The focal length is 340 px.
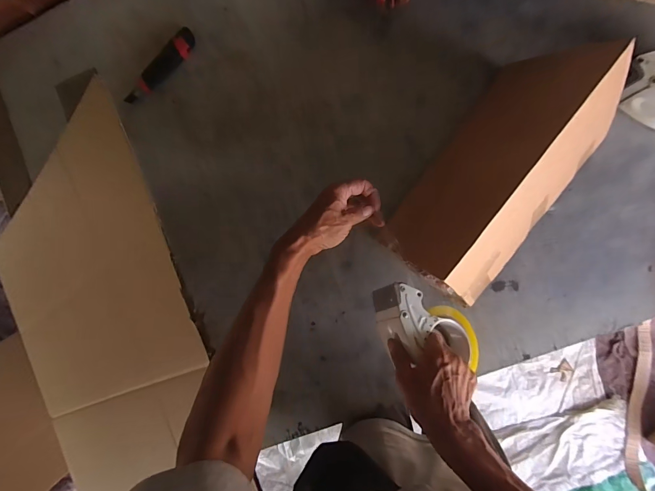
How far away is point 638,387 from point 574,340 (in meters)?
1.040

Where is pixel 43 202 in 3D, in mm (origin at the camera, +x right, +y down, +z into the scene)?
(-472, -72, 559)

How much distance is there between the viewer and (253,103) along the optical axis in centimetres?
62.9

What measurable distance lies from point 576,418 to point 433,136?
1285mm

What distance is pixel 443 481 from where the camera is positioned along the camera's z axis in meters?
0.441

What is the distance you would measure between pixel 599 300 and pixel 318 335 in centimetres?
48.2

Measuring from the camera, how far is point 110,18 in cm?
64.9

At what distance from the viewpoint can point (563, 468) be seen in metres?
1.232

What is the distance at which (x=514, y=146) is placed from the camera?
1.479 ft

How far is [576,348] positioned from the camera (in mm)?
1253

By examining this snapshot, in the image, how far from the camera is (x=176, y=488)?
0.271m

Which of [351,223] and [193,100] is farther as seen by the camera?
[193,100]

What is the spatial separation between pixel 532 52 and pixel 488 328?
0.473 metres

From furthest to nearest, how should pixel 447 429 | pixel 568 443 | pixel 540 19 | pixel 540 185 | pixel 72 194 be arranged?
pixel 568 443 → pixel 540 19 → pixel 72 194 → pixel 540 185 → pixel 447 429

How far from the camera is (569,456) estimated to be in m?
1.231

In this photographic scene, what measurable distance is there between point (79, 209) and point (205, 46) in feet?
1.190

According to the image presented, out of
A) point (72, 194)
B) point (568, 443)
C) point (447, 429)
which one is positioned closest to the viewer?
point (447, 429)

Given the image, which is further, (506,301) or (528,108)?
(506,301)

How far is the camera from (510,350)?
1.896 ft

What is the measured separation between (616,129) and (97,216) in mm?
867

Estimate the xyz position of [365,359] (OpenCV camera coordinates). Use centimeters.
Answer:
(6.9, 20.4, 60.3)

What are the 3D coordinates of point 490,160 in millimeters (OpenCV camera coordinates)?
(228, -119, 471)

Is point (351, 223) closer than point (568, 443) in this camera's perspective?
Yes
